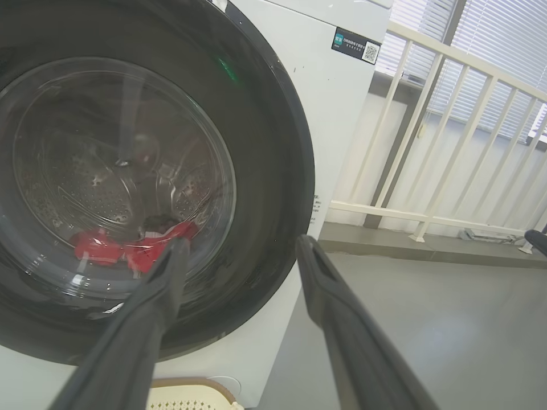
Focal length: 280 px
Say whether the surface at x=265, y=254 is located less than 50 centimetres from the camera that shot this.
yes
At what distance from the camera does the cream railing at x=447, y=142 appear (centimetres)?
approximately 159.1 centimetres
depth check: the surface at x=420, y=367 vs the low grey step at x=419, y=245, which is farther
the low grey step at x=419, y=245
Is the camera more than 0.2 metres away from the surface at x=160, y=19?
yes
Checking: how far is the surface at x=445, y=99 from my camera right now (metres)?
approximately 1.454 metres
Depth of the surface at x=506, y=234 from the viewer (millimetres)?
approximately 2000 millimetres
